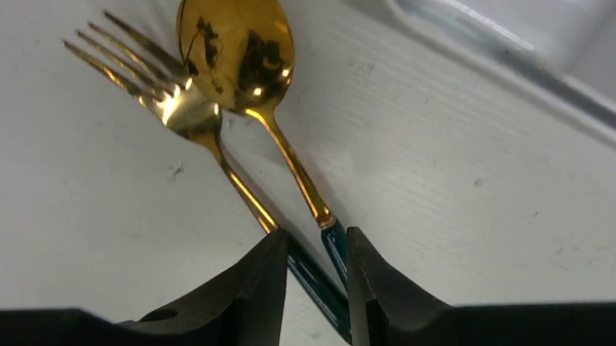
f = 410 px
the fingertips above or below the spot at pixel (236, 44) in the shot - Below
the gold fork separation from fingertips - 76 millimeters
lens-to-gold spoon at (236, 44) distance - 135 millimeters
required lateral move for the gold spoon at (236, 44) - Left
